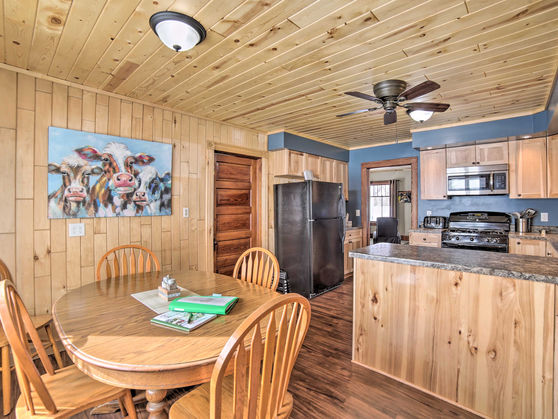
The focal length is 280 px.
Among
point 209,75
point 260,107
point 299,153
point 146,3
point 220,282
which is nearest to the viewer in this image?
point 146,3

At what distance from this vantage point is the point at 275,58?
2142mm

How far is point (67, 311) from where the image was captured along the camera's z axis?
1.52 metres

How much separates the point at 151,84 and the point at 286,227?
2403mm

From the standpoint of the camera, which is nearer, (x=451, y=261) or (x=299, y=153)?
(x=451, y=261)

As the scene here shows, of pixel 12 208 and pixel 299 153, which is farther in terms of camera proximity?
pixel 299 153

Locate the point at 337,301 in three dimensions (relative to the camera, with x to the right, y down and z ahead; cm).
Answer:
(79, 122, 371)

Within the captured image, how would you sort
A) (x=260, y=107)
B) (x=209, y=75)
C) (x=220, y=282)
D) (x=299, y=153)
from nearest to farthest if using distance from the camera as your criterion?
1. (x=220, y=282)
2. (x=209, y=75)
3. (x=260, y=107)
4. (x=299, y=153)

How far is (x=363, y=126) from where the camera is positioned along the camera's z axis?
3950 mm

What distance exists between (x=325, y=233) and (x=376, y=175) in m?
5.32

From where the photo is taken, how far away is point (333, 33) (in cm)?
182

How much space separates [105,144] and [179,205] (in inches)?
37.6

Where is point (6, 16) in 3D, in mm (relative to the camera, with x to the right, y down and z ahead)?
(-1596, -1134, 1723)

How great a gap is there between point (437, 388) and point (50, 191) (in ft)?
11.0

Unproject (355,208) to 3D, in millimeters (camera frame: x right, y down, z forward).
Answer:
(1533, -27, 5535)

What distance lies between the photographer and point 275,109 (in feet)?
10.8

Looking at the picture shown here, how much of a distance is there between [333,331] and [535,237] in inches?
105

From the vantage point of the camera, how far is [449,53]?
200cm

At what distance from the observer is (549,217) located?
3.52 metres

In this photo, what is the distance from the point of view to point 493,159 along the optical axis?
3.74 m

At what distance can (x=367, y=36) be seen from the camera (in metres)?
1.84

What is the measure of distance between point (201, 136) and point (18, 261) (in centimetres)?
212
